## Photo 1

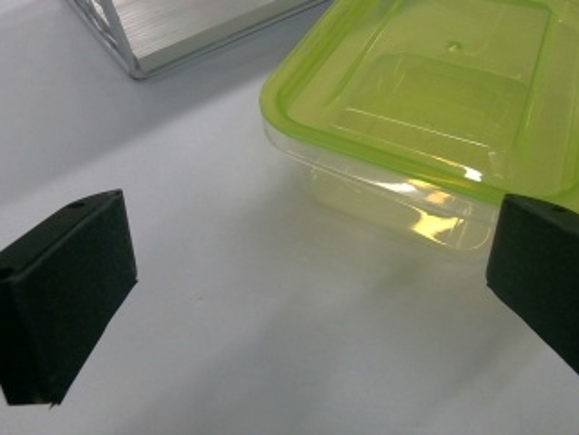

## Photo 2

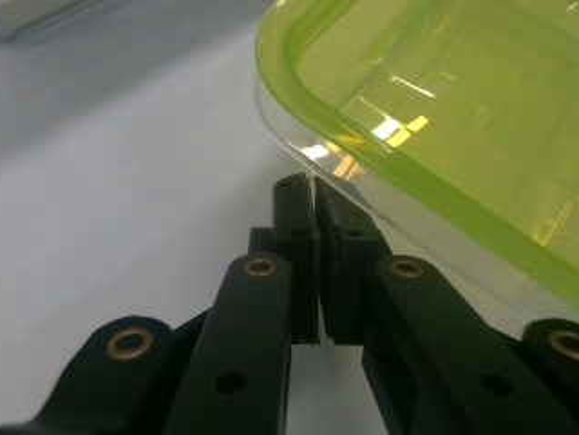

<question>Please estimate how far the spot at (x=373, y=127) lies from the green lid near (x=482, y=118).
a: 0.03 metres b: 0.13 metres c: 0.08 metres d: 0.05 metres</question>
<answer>d</answer>
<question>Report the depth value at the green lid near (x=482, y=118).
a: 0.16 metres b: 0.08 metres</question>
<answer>a</answer>
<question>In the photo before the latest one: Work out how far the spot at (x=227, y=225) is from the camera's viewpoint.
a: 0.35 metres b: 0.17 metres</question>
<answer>b</answer>
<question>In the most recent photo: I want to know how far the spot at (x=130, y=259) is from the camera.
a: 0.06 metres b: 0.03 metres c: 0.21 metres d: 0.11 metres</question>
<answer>d</answer>
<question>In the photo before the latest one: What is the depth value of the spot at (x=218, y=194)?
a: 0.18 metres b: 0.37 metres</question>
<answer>a</answer>
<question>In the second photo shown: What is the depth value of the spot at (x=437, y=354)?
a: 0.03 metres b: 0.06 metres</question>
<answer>b</answer>
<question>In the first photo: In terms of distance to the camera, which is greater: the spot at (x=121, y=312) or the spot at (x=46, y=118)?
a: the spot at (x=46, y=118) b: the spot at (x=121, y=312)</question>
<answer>a</answer>
